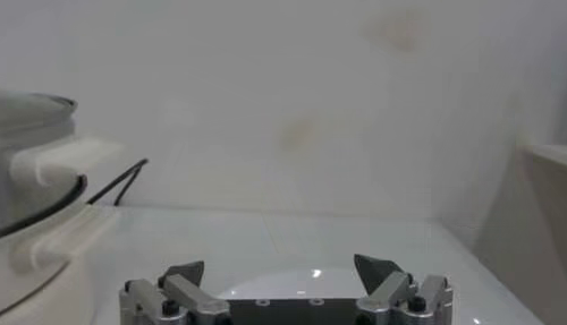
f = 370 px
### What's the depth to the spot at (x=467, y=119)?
Roughly 67 cm.

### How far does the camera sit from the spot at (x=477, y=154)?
Roughly 69 cm from the viewpoint.

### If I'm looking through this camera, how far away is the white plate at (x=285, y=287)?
That's 43 cm.

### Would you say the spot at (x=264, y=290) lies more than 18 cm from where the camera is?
Yes

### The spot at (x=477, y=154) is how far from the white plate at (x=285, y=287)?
Approximately 46 cm.

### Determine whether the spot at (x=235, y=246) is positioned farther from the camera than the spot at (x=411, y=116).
No

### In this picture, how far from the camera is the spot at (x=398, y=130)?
67 cm.

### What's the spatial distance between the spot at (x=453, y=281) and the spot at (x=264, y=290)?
It comes to 26 cm.

